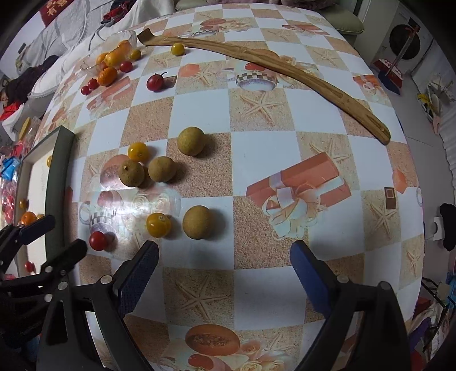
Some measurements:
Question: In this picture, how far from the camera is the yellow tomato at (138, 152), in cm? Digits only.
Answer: 15.6

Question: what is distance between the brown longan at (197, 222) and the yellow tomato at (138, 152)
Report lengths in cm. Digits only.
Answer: 9.4

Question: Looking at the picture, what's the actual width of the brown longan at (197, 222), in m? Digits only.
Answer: 0.024

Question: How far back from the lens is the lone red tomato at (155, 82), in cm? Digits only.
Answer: 17.6

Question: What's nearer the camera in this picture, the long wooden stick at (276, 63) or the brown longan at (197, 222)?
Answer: brown longan

